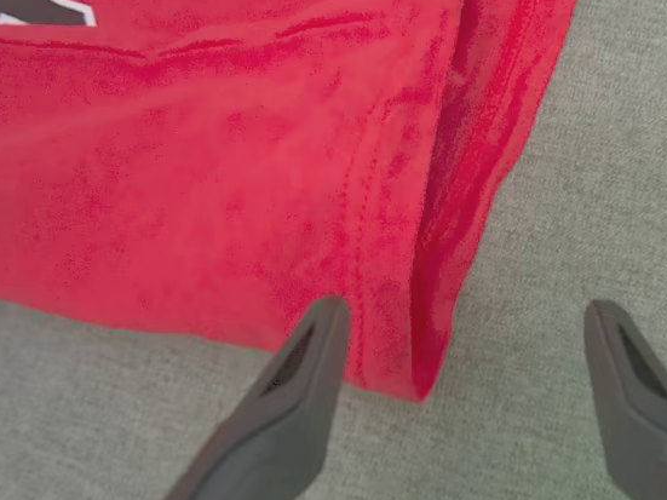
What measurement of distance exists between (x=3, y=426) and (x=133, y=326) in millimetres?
45

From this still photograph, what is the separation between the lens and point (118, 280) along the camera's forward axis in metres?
0.169

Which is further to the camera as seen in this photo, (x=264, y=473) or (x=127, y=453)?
(x=127, y=453)

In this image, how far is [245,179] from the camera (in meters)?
0.154

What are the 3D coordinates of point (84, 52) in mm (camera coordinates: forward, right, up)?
(196, -73, 59)

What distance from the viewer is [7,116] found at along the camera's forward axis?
0.197m

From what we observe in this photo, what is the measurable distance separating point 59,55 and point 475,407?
0.160m

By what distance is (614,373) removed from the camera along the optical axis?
0.274 ft

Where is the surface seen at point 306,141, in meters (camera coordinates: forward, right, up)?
(0.147, -0.006, 0.026)

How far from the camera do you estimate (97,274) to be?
17.2 centimetres

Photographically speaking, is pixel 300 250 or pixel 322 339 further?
pixel 300 250

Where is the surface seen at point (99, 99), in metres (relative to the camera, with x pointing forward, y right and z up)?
(0.188, -0.066, 0.043)

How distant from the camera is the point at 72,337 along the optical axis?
0.179m

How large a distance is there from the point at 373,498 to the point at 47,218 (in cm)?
11.4

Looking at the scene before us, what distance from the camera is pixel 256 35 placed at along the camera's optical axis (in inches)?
6.89

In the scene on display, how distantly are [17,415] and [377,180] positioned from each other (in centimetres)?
11.9

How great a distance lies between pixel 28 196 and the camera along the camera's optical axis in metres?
0.180

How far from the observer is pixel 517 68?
0.166m

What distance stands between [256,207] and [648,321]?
10.1 cm

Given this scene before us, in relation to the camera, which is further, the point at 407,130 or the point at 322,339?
the point at 407,130

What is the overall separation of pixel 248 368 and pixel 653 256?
0.110 meters
